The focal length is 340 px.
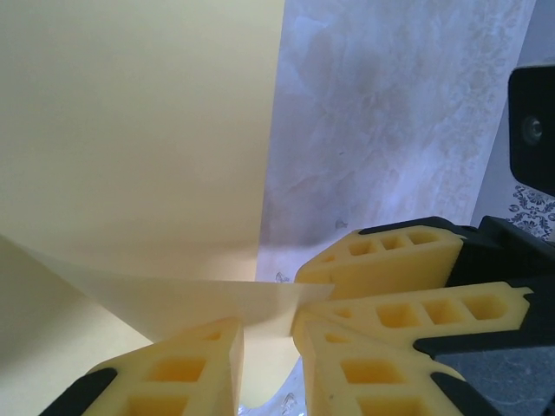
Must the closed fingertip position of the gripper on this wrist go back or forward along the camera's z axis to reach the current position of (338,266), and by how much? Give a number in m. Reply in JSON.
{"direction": "forward", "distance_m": 0.022}

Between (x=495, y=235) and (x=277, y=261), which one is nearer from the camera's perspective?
(x=495, y=235)

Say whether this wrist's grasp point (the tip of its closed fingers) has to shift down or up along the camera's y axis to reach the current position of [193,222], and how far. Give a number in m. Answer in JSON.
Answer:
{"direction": "up", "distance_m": 0.030}

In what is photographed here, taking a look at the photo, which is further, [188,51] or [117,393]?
[188,51]

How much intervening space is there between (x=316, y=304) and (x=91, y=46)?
3.42 inches

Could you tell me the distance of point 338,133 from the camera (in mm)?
168

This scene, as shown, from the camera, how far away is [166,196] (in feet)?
0.339

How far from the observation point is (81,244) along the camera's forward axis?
0.288 feet

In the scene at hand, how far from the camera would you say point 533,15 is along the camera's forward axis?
1.548 feet

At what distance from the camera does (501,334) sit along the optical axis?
0.073 m

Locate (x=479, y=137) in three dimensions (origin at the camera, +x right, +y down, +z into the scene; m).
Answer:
(0.258, -0.092, 0.421)

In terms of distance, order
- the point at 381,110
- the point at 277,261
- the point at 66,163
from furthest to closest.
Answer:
1. the point at 381,110
2. the point at 277,261
3. the point at 66,163

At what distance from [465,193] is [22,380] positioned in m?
0.492

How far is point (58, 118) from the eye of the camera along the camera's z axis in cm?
7.6

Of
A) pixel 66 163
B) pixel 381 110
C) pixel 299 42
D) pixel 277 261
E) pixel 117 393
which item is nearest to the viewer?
pixel 117 393

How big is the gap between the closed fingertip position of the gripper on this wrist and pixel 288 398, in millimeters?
140

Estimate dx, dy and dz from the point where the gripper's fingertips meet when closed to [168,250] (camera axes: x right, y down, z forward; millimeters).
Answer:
(-34, -22, 16)

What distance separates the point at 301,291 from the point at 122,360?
0.164 feet

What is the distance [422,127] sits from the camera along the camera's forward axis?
257 millimetres

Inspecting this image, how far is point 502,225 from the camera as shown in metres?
0.117

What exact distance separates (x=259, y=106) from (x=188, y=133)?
32mm

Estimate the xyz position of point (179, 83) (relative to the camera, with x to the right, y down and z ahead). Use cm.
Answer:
(-2.6, -3.6, 9.6)

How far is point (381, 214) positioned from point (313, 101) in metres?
0.121

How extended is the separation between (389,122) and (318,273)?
0.132 m

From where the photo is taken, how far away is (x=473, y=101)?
35.4cm

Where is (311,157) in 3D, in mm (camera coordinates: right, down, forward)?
(18, -24, 156)
